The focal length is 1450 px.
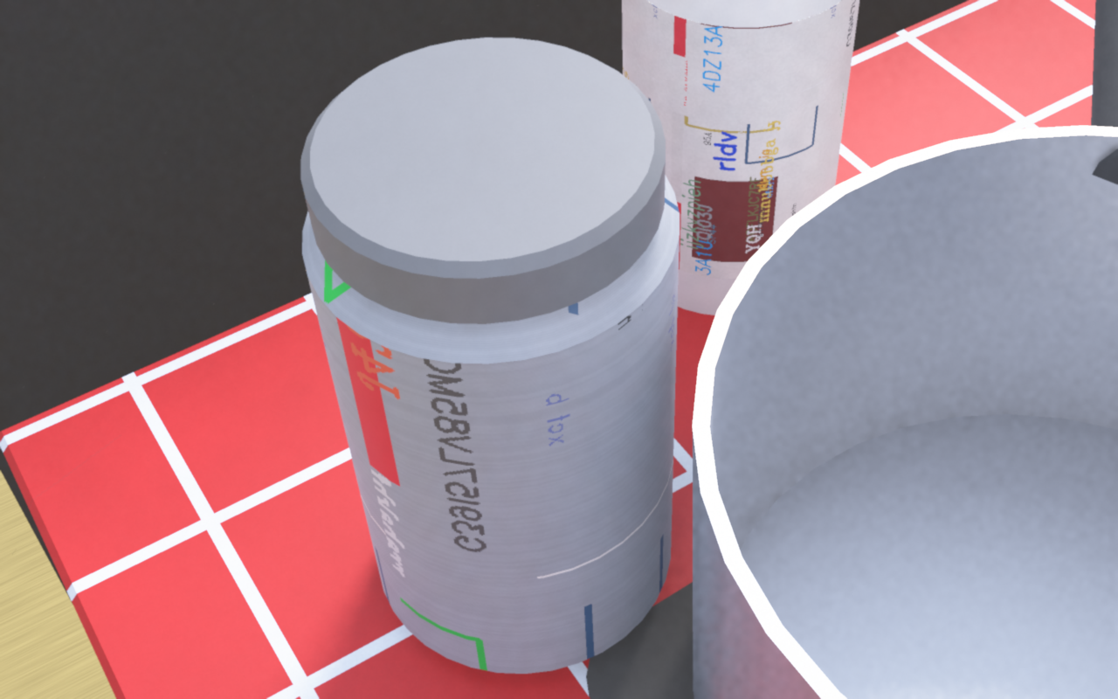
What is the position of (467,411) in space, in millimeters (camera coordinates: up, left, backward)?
(-11, 16, -260)

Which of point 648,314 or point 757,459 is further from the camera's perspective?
point 757,459

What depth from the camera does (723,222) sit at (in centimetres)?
38.4

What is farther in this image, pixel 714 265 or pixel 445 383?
pixel 714 265

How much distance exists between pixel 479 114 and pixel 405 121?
0.045ft

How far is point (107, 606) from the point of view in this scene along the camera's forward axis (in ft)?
1.162

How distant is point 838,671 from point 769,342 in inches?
3.10

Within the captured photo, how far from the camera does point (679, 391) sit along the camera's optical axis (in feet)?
1.288

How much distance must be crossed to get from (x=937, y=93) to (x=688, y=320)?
13.2 cm

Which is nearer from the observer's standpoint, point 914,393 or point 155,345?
point 914,393

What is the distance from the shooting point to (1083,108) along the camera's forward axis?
465 mm

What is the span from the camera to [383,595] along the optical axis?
13.90 inches

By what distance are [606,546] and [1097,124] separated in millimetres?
144

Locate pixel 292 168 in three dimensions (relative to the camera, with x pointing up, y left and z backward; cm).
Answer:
(7.3, 10.8, -58.2)

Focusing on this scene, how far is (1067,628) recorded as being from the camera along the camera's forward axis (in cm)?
33.3

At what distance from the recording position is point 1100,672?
1.067ft

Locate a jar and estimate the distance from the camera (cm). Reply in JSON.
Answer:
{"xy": [502, 342], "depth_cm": 25.0}

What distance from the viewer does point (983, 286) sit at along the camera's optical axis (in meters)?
0.342
